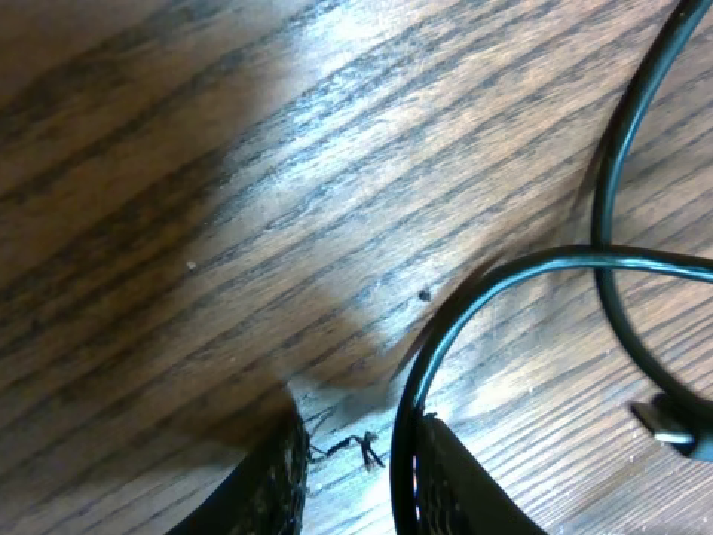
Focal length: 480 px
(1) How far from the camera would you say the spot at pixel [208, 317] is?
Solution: About 8.0 centimeters.
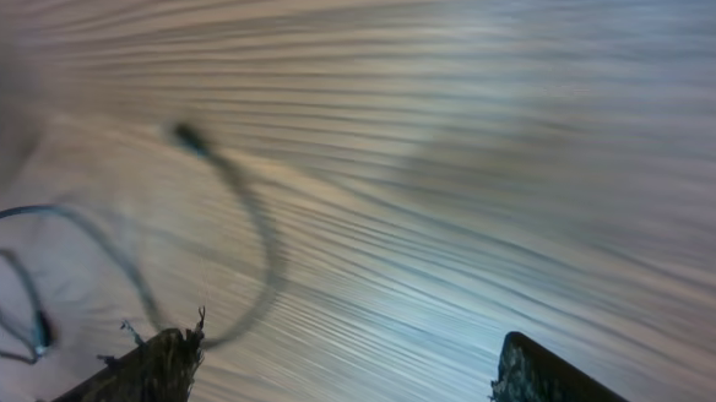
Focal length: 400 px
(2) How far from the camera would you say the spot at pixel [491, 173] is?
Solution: About 18.2 centimeters.
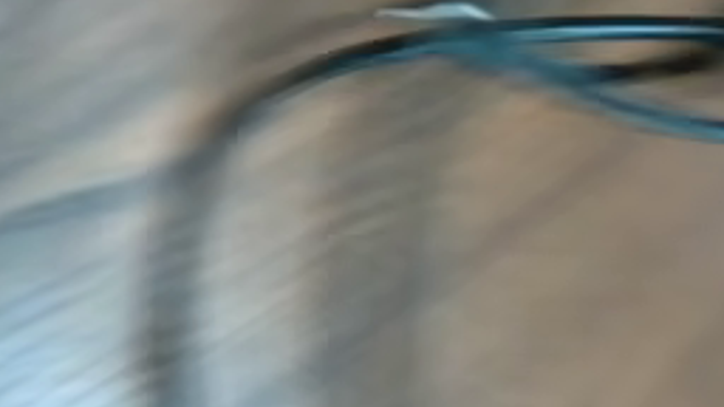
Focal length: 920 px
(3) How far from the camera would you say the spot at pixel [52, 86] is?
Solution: About 14.6 centimeters.
